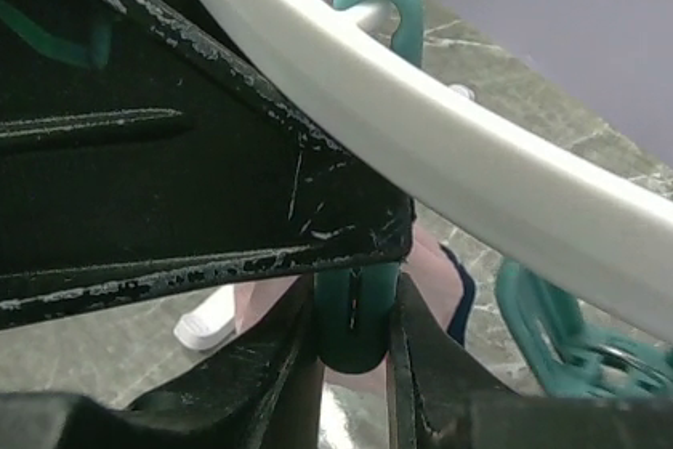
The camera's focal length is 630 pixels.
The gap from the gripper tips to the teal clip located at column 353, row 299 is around 0.036 meters.
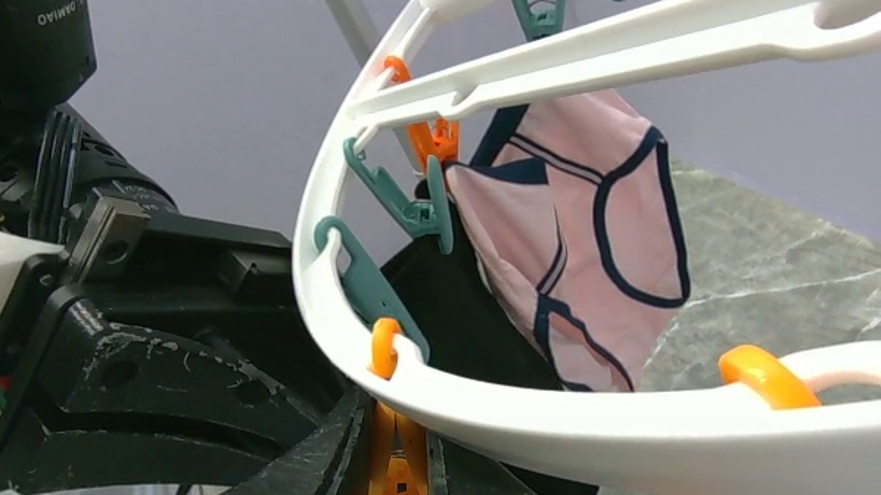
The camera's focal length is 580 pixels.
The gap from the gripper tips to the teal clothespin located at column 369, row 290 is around 0.036 meters.
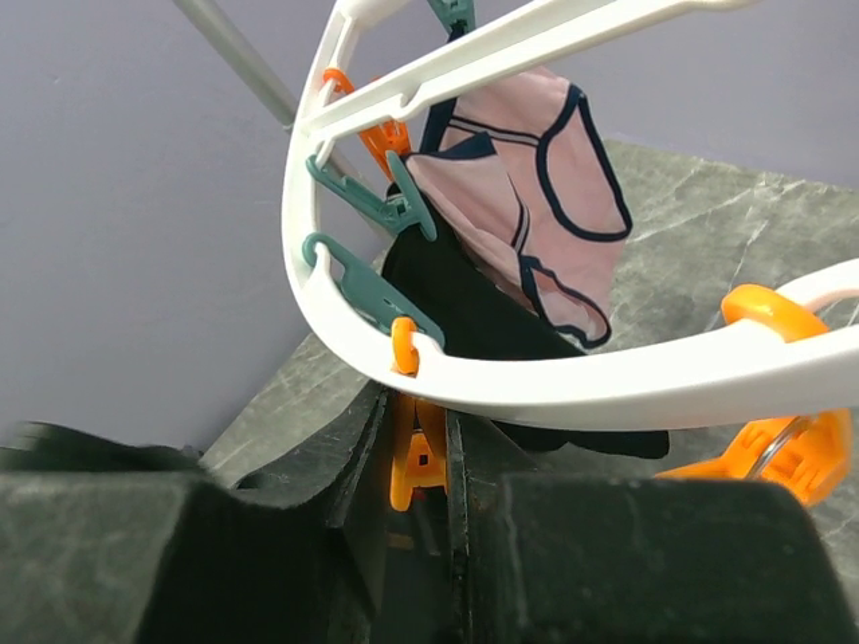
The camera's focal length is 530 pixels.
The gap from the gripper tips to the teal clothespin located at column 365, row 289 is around 0.038 meters.
